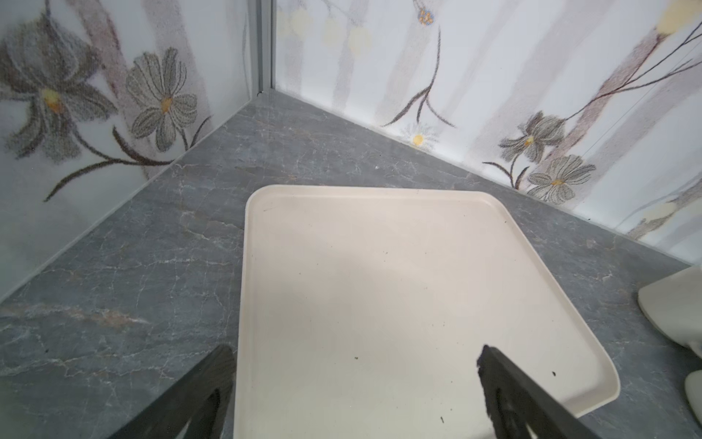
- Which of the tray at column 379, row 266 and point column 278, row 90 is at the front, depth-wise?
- The tray at column 379, row 266.
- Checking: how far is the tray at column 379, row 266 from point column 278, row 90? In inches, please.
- Approx. 15.7 inches.
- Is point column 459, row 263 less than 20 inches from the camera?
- Yes.
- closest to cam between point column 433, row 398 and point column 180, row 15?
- Point column 433, row 398.
